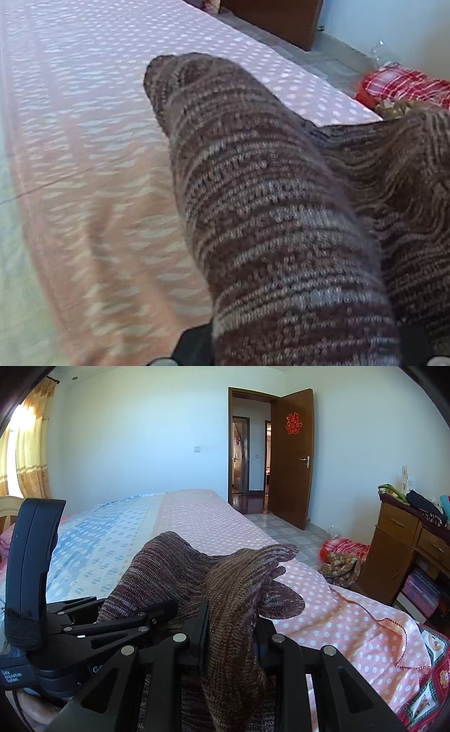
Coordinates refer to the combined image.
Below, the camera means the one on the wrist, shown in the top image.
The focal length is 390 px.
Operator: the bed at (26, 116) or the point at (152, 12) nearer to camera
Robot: bed at (26, 116)
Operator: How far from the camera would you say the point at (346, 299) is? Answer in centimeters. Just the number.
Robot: 8.0
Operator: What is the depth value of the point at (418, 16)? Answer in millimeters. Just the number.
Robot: 1665
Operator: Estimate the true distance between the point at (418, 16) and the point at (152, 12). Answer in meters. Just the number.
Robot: 1.617
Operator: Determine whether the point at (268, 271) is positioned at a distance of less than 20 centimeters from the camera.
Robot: Yep
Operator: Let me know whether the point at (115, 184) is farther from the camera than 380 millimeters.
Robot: Nope
